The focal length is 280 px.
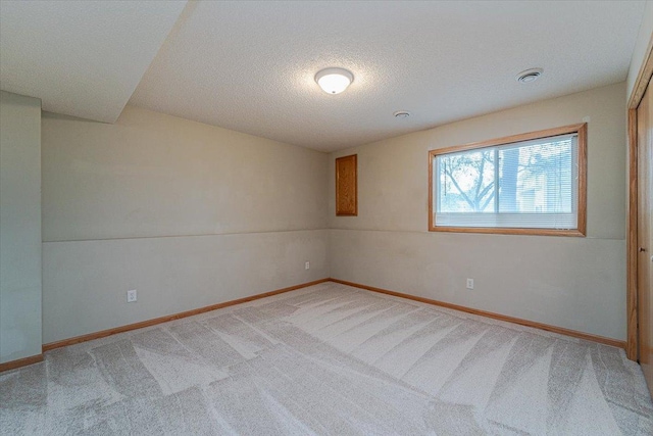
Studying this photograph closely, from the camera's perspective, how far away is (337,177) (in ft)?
16.9

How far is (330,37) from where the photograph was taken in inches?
74.4

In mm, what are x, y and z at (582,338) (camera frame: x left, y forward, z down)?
(-2459, 2686, 1158)

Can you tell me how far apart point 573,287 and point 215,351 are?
3.46m

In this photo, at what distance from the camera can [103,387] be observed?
6.43 feet

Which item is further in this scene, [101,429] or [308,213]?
[308,213]

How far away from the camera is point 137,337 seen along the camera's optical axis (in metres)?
2.78

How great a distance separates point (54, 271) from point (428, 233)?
415 centimetres

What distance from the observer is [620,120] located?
2531 mm

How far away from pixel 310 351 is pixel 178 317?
5.95ft

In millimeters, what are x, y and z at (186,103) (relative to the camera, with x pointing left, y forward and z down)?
(1495, 2975, -1218)

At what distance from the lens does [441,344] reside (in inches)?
102

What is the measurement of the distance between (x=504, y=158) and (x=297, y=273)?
335cm

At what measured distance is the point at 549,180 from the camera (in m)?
2.97

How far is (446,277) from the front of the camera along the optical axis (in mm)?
3682

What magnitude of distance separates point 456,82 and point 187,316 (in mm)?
3835

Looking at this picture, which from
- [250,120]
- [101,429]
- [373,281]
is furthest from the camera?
[373,281]

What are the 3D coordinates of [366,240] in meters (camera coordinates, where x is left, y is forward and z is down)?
(-0.67, 4.63, 0.37)

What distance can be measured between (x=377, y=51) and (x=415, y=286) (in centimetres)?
307

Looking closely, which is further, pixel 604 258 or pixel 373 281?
pixel 373 281

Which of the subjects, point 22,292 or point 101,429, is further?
point 22,292

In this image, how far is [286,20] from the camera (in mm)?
1724

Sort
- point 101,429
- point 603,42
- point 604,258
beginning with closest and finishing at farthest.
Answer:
point 101,429 < point 603,42 < point 604,258
